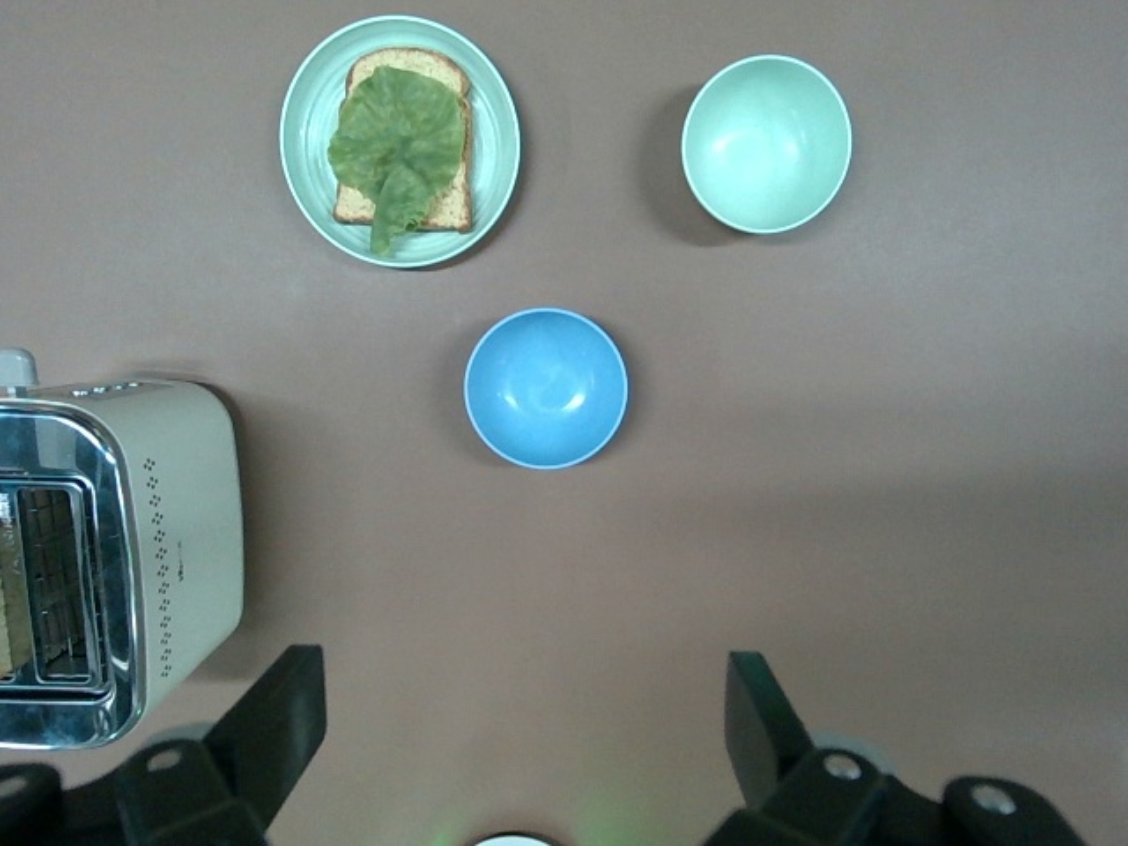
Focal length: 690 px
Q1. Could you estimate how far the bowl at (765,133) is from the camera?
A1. 57.4 centimeters

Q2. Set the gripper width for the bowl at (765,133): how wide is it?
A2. 13.4 centimeters

